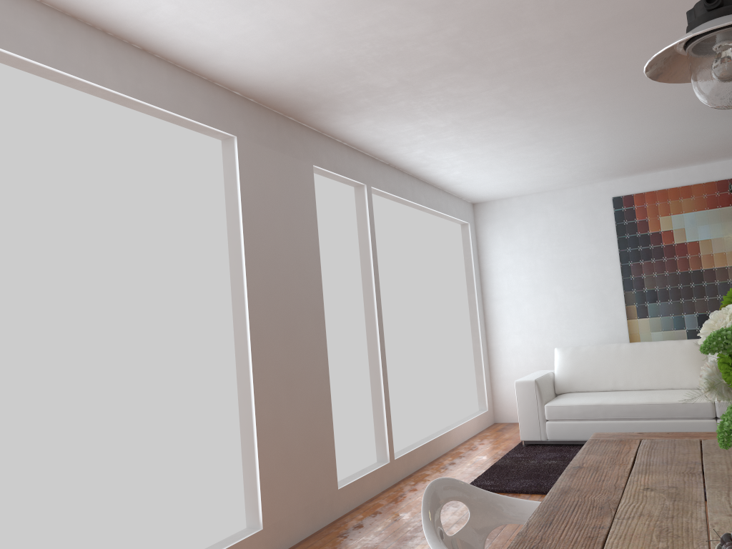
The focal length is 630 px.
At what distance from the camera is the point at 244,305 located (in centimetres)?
339

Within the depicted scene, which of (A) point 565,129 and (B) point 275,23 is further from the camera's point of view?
(A) point 565,129

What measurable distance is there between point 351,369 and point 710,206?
4751mm

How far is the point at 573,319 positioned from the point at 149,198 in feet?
17.4

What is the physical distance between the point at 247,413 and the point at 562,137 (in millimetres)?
3215

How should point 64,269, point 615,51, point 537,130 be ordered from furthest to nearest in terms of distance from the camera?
point 64,269, point 537,130, point 615,51

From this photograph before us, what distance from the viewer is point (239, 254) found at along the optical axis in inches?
135

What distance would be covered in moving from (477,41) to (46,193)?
589cm

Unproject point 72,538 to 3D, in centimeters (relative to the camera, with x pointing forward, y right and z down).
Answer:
(649, -301, 270)

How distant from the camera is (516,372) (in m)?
7.04

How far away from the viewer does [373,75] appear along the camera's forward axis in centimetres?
342

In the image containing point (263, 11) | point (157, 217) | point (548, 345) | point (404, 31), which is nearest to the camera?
point (263, 11)

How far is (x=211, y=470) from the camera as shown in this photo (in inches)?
301

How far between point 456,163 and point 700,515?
445 cm

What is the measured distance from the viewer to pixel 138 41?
9.26ft

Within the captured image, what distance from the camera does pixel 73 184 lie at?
744 cm

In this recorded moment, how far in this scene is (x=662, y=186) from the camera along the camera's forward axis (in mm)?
6451

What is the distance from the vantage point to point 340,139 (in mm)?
4485

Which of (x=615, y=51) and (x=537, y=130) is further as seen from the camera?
(x=537, y=130)

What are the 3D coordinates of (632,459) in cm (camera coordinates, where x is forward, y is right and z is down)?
(172, 72, 50)

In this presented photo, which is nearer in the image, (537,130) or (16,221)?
(537,130)

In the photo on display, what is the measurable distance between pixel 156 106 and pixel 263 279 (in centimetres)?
108

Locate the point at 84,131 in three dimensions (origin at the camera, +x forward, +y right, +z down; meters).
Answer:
(7.43, -3.30, -1.68)
